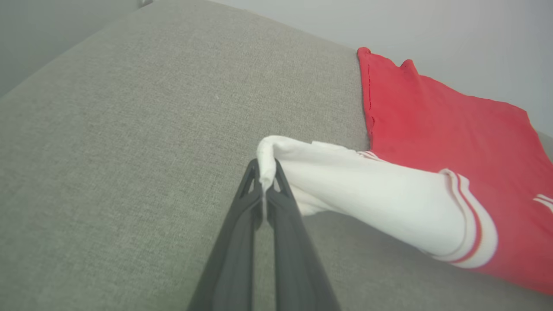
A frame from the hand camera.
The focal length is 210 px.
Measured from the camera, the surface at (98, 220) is 15.0 centimetres away.
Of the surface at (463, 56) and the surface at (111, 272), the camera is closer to the surface at (111, 272).
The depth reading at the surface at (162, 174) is 17.3 centimetres.
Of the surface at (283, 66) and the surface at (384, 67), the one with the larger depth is the surface at (384, 67).
